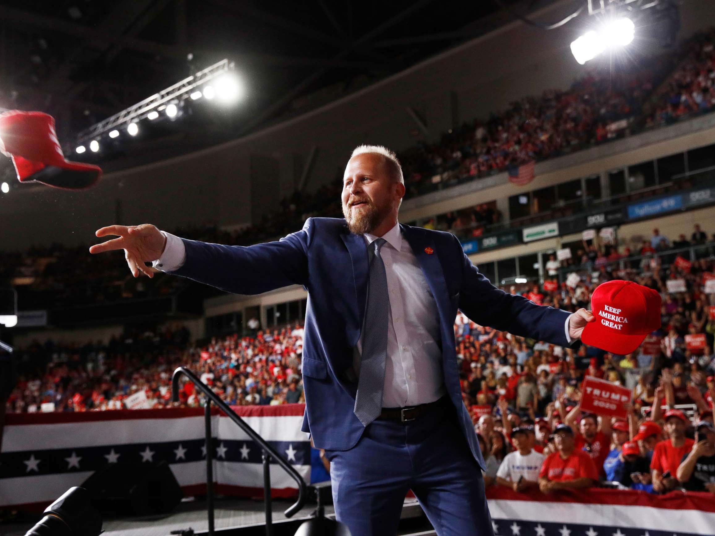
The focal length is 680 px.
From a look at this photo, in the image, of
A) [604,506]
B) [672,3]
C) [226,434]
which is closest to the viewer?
[604,506]

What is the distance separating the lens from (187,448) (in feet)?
21.7

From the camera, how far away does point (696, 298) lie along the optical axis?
1067cm

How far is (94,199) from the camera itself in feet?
10.9

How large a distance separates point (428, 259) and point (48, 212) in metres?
27.5

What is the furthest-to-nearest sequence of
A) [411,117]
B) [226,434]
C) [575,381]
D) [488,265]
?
[411,117] → [488,265] → [575,381] → [226,434]

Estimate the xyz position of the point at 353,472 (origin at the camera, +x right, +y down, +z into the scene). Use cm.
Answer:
(-1, 61, 203)

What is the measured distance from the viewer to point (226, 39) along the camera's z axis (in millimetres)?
24277

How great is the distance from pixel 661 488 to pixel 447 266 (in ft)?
11.4

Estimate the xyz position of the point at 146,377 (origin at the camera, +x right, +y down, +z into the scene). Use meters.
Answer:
(-7.02, 3.65, 22.62)

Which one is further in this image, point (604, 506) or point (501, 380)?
point (501, 380)

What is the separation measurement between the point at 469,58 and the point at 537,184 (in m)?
6.09

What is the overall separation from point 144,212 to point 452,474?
29.4m

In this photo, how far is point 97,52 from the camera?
2127 centimetres

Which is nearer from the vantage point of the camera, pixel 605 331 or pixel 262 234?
pixel 605 331

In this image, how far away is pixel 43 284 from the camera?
89.7 feet

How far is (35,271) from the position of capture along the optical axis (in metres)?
27.7

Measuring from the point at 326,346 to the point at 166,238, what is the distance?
1.88ft

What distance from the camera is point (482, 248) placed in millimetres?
20050

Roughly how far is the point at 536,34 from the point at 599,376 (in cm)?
1481

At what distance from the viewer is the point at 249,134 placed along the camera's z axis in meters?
29.3

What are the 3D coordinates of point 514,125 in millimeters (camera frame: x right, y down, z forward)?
(4950, -4473, 21411)

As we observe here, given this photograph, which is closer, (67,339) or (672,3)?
(672,3)
